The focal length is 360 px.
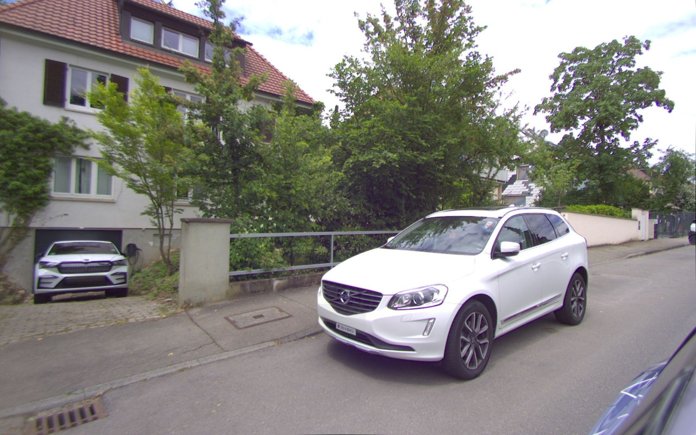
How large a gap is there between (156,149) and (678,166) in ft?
152

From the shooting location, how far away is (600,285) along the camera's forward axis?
26.4 ft

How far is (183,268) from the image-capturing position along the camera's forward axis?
18.7 ft

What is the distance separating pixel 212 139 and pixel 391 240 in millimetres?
4065

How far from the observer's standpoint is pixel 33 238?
11.9 m

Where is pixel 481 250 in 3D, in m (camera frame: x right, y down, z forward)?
(1.50, 0.39, 3.92)

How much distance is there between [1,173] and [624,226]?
2738cm

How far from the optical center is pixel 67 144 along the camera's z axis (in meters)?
12.4

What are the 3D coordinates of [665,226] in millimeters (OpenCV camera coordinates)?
(22226, 901, 24873)

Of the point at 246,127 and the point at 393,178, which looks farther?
the point at 393,178

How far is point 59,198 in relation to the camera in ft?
40.3

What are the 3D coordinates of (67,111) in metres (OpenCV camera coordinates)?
(-9.54, -3.40, 12.45)

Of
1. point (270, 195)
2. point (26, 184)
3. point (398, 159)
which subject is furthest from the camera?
point (26, 184)

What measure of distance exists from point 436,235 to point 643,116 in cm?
2266

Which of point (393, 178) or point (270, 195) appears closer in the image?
point (270, 195)

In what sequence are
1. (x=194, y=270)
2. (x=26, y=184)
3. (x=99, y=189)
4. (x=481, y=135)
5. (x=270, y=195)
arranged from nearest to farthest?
(x=194, y=270), (x=270, y=195), (x=481, y=135), (x=26, y=184), (x=99, y=189)

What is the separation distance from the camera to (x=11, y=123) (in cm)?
1142

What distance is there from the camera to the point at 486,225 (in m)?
4.34

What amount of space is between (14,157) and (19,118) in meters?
1.20

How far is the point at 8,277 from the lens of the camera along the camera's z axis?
11.5m

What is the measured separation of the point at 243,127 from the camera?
663 centimetres

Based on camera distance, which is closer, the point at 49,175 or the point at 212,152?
the point at 212,152

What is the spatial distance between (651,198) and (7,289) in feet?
167
